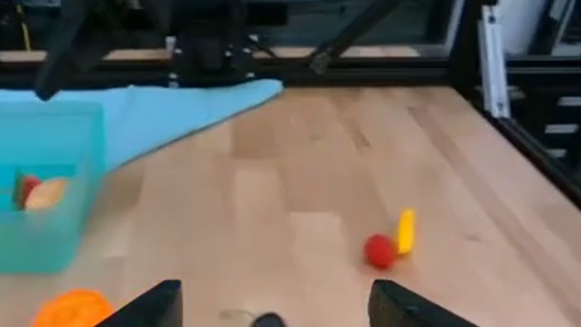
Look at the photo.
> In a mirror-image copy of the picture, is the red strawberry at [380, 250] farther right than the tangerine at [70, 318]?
no
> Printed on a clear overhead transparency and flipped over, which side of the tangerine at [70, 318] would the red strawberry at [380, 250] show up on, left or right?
left
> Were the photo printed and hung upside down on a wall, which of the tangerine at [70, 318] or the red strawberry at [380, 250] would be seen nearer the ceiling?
the tangerine
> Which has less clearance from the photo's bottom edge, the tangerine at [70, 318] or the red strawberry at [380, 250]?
the tangerine
